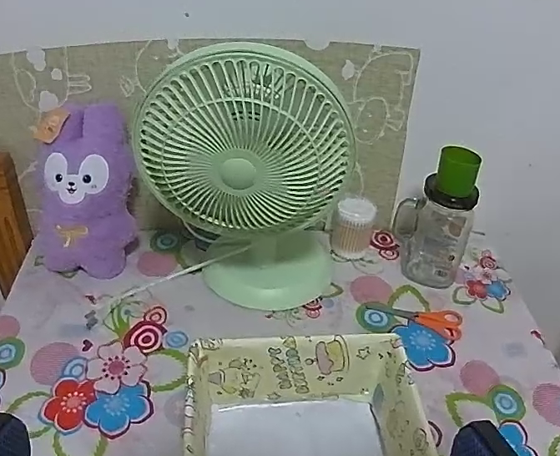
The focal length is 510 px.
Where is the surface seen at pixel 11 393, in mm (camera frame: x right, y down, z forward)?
(-296, 180, 489)

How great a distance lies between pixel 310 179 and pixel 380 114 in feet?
0.868

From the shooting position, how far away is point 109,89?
63.3 centimetres

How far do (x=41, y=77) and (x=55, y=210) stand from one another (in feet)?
0.600

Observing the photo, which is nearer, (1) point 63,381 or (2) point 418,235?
(1) point 63,381

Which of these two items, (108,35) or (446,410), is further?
(108,35)

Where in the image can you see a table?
(525, 356)

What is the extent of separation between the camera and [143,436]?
0.466m

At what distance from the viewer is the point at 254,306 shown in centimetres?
63.0

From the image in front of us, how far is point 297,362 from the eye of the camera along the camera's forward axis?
469 millimetres

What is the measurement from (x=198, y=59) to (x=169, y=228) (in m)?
0.369

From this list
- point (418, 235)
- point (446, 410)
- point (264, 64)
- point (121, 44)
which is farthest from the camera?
point (418, 235)

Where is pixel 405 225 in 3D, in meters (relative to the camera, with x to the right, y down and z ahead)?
(0.172, -0.004, 0.690)

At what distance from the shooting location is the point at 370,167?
0.740m

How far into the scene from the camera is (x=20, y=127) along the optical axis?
64.2 centimetres

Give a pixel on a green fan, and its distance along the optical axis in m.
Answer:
(245, 172), 0.471 m

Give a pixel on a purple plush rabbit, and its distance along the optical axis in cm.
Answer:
(84, 197), 61.0 cm

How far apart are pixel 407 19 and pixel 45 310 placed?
60.0 cm

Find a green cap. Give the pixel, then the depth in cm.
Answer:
[459, 171], 59.0 cm

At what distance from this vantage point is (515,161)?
0.753m

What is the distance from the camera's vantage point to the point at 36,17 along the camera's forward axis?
1.847 feet
